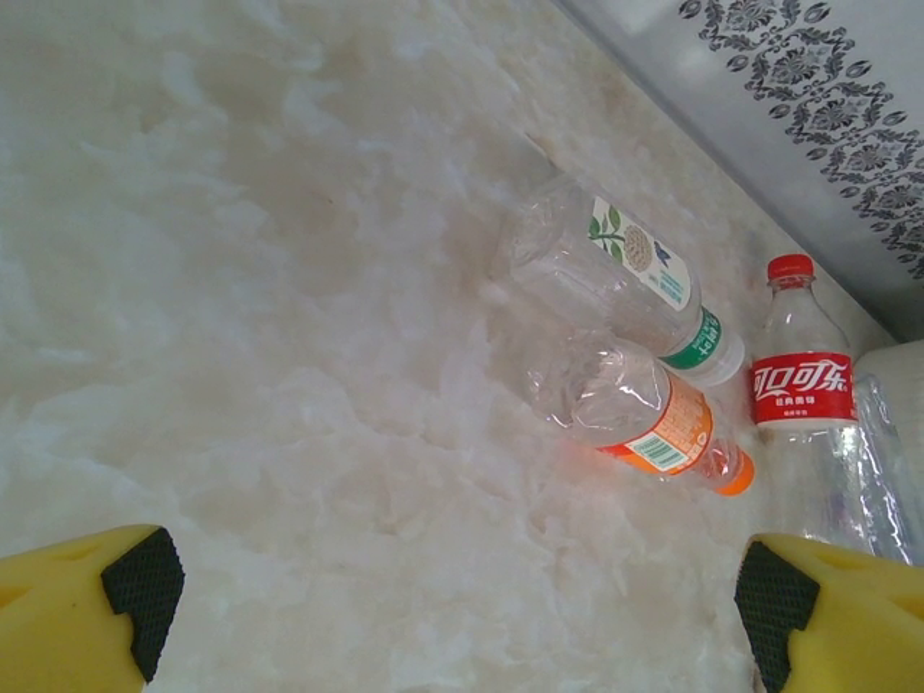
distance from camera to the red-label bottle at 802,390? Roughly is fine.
About 381 mm
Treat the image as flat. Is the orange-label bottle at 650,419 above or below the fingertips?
Above
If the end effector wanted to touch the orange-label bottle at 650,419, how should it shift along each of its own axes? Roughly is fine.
Right by 91 mm, down by 74 mm, forward by 158 mm
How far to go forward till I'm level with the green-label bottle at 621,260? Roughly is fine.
About 196 mm
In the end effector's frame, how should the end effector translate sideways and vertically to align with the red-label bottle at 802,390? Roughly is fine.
Right by 234 mm, down by 119 mm
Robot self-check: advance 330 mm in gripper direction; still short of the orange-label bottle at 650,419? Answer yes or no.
No
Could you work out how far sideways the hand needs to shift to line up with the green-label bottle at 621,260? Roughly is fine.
Right by 79 mm
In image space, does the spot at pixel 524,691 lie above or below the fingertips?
Below
